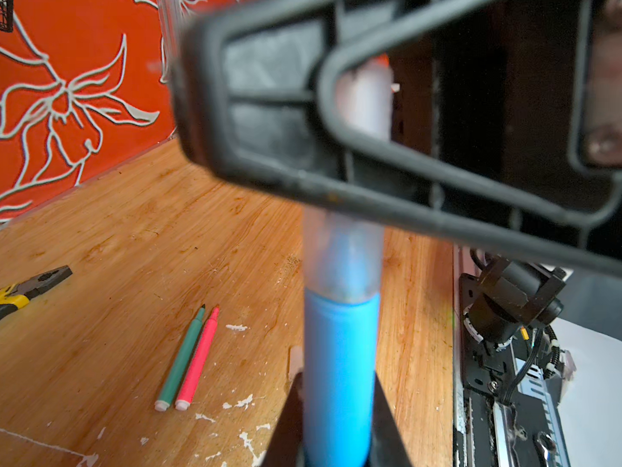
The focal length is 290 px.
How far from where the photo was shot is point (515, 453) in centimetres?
32.4

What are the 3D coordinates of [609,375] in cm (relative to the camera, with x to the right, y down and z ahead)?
(43.9, 19.4, 40.0)

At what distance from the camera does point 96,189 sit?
576 mm

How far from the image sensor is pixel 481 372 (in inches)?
15.01

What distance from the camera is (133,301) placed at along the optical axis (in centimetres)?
41.9

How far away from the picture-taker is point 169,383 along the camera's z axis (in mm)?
338

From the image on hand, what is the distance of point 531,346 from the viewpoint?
423 mm

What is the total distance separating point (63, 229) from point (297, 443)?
0.585 metres

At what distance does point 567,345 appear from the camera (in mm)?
428

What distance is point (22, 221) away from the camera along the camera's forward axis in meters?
0.502

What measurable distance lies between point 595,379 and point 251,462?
0.475 m

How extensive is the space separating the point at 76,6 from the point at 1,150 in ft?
0.835

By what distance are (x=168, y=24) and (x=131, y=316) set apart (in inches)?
24.07

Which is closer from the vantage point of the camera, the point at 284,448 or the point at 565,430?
the point at 284,448

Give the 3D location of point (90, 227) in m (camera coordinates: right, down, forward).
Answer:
(-0.366, -0.011, 0.506)

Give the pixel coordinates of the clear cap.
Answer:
[342, 250]

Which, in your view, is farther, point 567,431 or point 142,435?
point 567,431

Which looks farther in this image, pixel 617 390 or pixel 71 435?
pixel 617 390
